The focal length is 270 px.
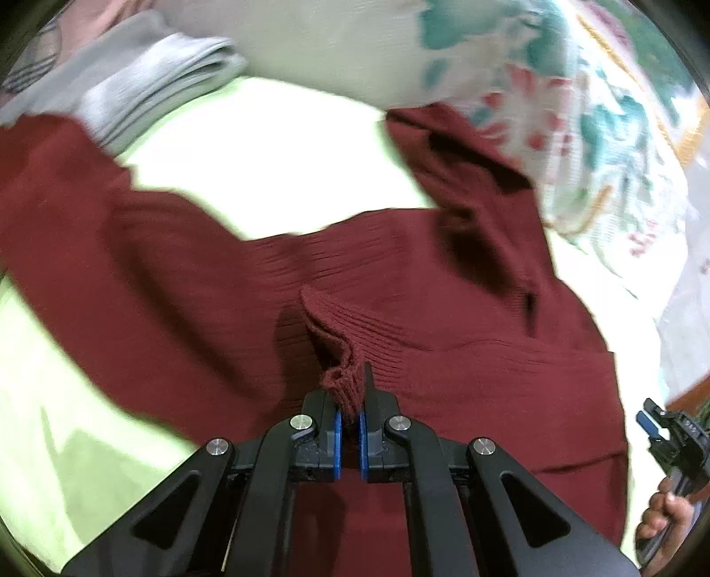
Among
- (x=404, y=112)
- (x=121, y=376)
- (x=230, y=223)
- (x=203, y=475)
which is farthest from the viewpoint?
(x=404, y=112)

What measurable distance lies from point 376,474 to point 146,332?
12.4 centimetres

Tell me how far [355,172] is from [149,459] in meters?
0.265

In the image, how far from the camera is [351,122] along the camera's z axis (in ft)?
0.901

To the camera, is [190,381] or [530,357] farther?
[530,357]

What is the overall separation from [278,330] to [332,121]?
253 millimetres

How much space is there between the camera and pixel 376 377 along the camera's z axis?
0.488 feet

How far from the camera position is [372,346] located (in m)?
0.156

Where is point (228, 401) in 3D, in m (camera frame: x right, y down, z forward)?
(-0.056, 0.048, 0.114)

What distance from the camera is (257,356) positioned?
124mm

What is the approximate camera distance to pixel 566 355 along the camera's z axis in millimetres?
234

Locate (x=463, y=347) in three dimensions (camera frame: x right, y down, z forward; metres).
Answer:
(0.083, 0.035, 0.184)

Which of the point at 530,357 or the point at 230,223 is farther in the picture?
the point at 530,357

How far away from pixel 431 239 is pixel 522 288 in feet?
0.364

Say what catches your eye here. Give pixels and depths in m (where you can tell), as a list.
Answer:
- folded grey garment (147, 84)
- light green sheet (275, 169): 0.207 m
- dark red knit sweater (400, 284): 0.184 m

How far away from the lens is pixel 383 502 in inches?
4.53

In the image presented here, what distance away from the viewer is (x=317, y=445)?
0.071m

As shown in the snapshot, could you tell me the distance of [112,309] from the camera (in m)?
0.108
